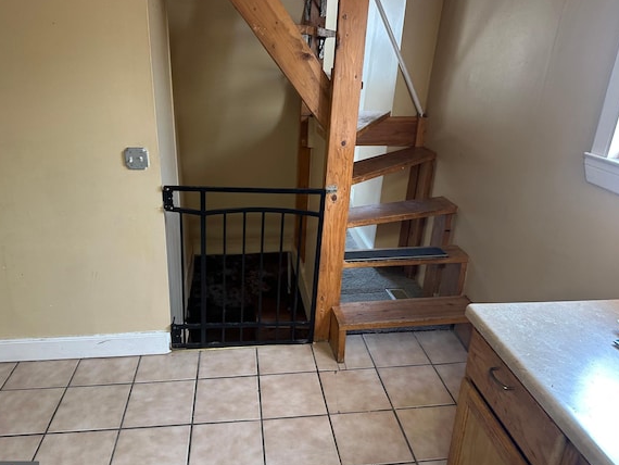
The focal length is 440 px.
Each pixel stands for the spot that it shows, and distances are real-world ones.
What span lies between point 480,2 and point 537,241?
132cm

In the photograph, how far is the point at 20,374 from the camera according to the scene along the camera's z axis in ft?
6.60

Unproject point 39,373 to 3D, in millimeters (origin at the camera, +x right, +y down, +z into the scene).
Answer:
(-1262, 657, 2026)

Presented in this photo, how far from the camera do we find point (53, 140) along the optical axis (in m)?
1.79

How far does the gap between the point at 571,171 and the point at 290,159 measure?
93.2 inches

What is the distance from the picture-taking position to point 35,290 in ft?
6.59

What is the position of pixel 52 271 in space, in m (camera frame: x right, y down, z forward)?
(-1.18, 0.18, 1.99)

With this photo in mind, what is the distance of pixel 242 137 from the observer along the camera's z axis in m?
3.58

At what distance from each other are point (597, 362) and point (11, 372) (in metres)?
2.31

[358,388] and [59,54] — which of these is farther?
[358,388]

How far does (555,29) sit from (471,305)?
4.39 feet

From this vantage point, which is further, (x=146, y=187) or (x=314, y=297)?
(x=314, y=297)

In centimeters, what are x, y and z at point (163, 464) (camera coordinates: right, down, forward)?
(-54, 86, 163)

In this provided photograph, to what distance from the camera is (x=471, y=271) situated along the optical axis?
95.9 inches

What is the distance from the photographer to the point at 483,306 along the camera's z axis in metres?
1.14

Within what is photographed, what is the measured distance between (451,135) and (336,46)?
1.07 meters

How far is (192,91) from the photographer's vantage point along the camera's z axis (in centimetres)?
336

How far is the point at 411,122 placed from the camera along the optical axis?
115 inches

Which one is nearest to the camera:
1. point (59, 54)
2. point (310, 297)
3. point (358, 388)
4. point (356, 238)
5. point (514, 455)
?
point (514, 455)

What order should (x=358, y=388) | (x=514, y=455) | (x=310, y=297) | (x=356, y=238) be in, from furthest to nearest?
(x=356, y=238) → (x=310, y=297) → (x=358, y=388) → (x=514, y=455)

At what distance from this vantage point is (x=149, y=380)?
2.02 meters

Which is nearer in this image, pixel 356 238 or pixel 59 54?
pixel 59 54

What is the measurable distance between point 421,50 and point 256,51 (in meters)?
1.24
